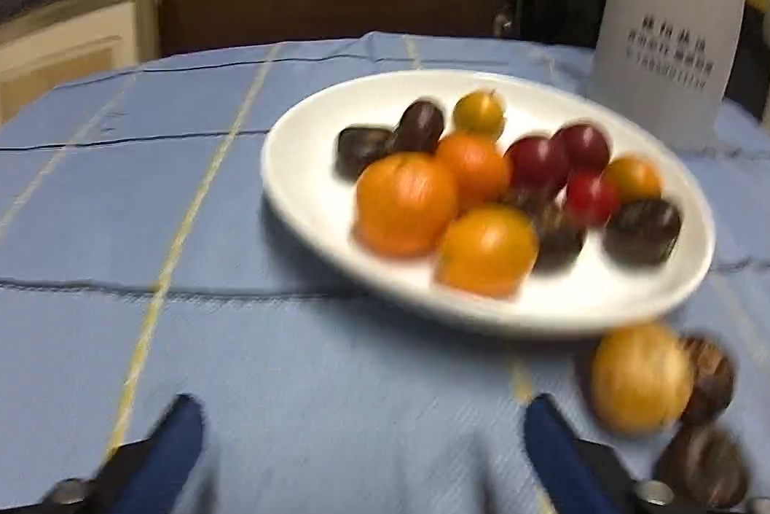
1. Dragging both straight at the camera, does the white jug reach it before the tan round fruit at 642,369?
No.
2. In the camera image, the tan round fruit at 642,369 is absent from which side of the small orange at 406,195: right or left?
Left.
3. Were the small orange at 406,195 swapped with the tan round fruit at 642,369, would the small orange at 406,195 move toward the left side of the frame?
No.
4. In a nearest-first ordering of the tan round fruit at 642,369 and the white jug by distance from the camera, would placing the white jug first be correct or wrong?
Wrong.
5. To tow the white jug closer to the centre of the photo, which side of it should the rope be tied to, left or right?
Left.
